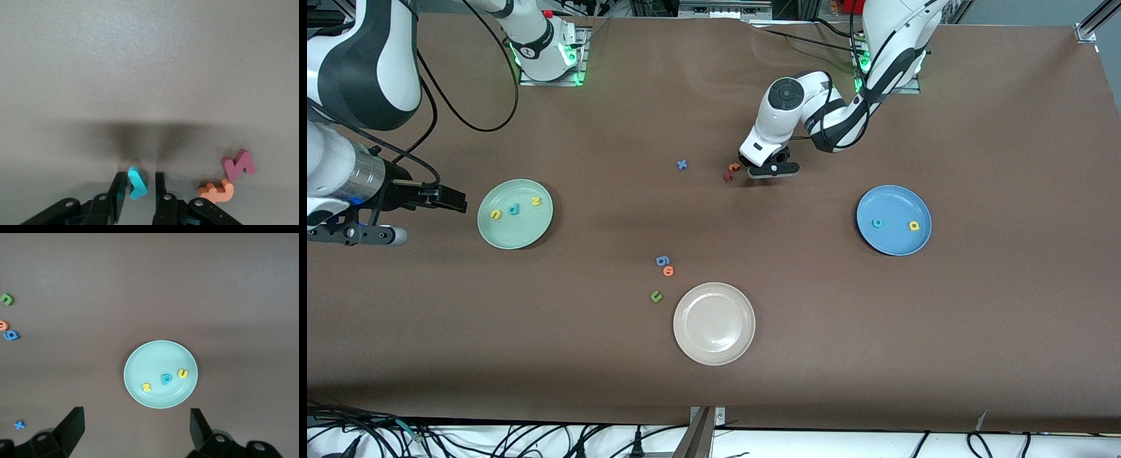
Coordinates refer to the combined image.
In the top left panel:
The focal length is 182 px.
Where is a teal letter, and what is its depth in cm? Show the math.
Position in the image: (136, 183)
Endpoints: (135, 167), (139, 197)
Size in pixels = √((139 − 135)² + (197 − 167)²) = 30 px
Physical size ≈ 2.6 cm
Depth = focal length × physical size / size in pixels = 182 × 2.6 / 30 = 15.8 cm
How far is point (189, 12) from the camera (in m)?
0.14
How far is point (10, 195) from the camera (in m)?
0.16
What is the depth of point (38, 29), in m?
0.14
